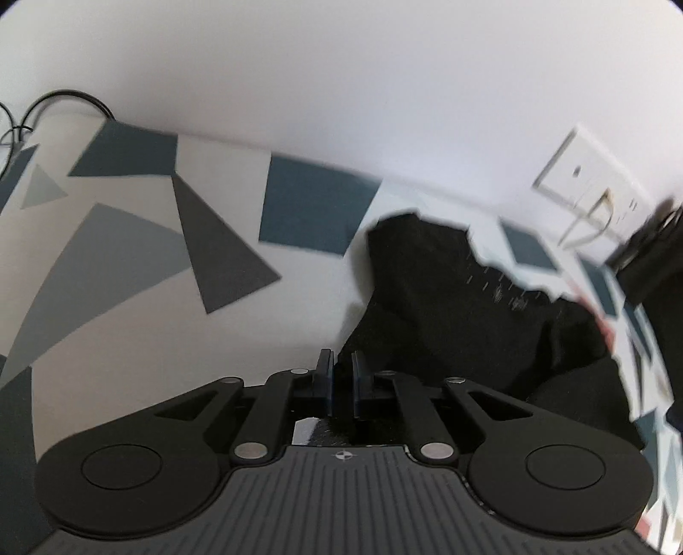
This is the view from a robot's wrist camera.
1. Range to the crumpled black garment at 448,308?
About 21.6 cm
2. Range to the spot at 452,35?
About 20.6 cm
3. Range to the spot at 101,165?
About 20.9 cm
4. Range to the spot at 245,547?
About 3.5 cm
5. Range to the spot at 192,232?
About 20.2 cm
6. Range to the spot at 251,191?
About 24.4 cm
